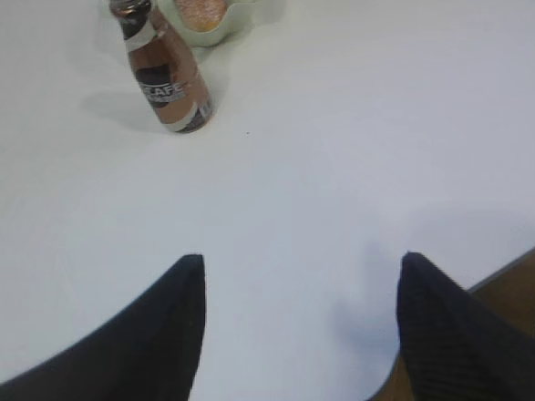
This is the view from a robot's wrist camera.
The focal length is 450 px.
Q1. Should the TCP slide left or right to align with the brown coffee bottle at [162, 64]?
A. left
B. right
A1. A

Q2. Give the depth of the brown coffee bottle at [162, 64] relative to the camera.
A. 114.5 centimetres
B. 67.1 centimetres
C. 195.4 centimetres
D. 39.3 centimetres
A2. D

